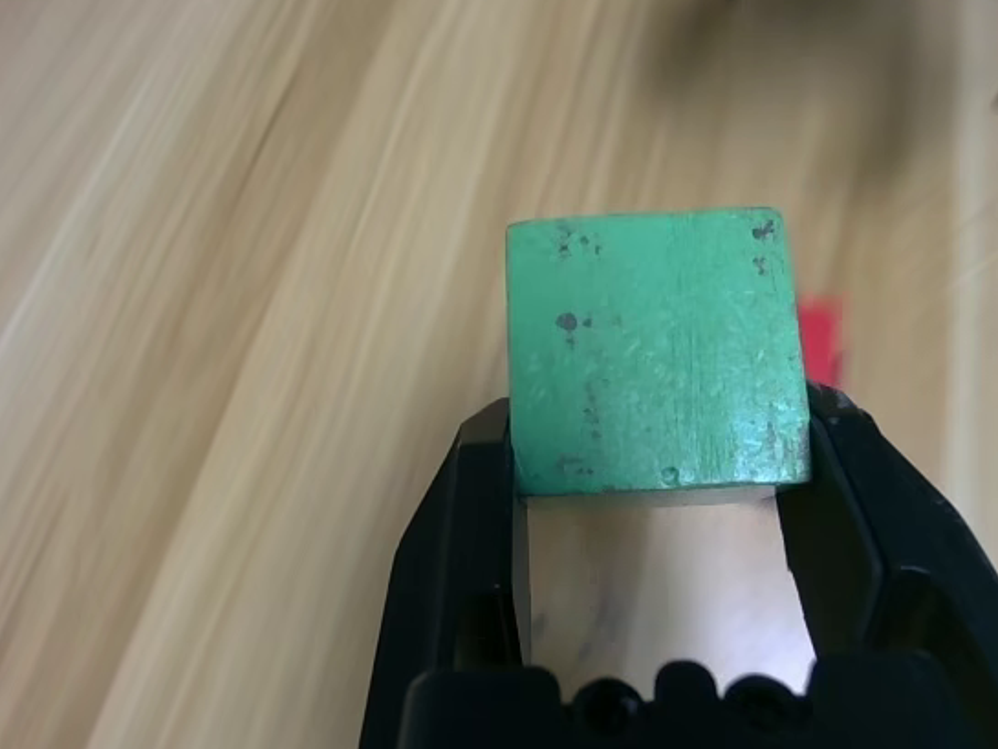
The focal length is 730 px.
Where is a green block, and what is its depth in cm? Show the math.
Location: (656, 379)
Edges: (509, 360), (798, 345)
Span in pixels = sqrt((798 - 509)^2 + (360 - 345)^2) = 289 px
Actual span ≈ 4.5 cm
Depth = focal length * actual span / span in pixels = 730 * 4.5 / 289 = 11.4 cm
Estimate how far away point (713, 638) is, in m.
0.195
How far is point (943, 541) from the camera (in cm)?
8.5
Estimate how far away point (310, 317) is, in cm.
23.7
